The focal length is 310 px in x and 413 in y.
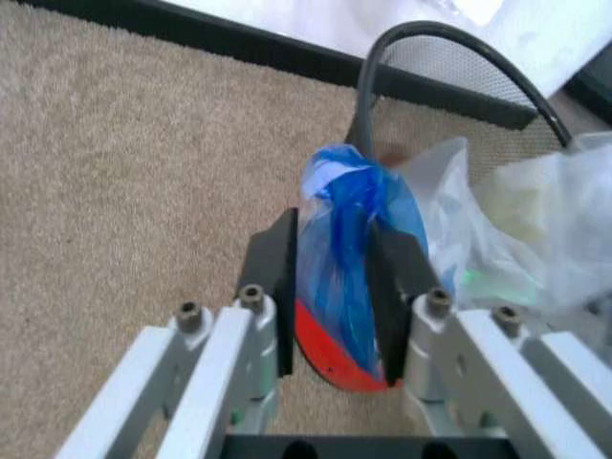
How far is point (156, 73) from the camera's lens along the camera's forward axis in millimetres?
451

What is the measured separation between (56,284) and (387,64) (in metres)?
0.378

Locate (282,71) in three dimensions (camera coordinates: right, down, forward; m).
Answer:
(-0.038, -0.206, 0.529)

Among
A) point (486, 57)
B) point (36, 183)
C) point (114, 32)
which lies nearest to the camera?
point (486, 57)

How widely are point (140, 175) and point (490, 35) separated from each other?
58.1 cm

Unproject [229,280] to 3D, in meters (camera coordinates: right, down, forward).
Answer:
(-0.097, 0.047, 0.396)

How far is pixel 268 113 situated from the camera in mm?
495

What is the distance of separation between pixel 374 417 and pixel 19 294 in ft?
1.386

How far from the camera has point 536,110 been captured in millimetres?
300

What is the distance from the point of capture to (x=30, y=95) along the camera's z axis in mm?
386

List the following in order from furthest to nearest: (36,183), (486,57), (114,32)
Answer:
1. (114,32)
2. (36,183)
3. (486,57)

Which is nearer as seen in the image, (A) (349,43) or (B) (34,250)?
(B) (34,250)

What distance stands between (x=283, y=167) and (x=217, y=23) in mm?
192

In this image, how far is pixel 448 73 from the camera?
0.961 feet

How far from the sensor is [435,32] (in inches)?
10.16

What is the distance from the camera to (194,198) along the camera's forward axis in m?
0.414

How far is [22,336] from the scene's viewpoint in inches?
12.20

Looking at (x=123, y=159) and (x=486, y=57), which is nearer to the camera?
(x=486, y=57)

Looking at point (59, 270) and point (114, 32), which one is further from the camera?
point (114, 32)

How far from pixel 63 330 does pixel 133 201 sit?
5.13 inches

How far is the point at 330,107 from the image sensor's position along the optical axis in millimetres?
546

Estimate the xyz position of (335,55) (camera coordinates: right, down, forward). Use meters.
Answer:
(0.051, -0.225, 0.527)

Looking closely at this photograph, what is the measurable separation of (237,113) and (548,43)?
0.558 m
